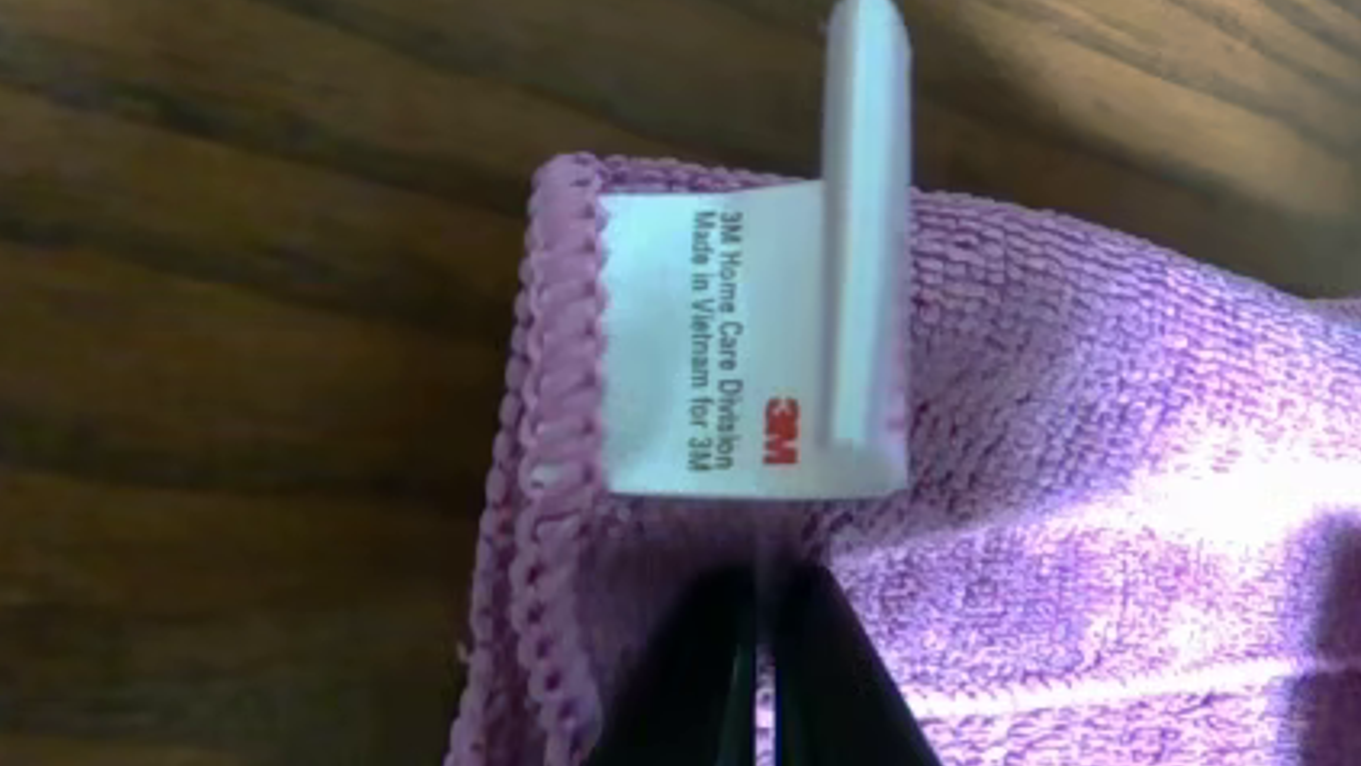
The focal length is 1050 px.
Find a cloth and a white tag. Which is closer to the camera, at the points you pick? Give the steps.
Cloth: pixel (1317, 561), depth ≈ 13.2 cm
White tag: pixel (754, 278), depth ≈ 8.4 cm
Depths: 8.4 < 13.2
Closer: white tag
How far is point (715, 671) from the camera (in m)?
0.072
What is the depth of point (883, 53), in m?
0.092
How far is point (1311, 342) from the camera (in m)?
0.120
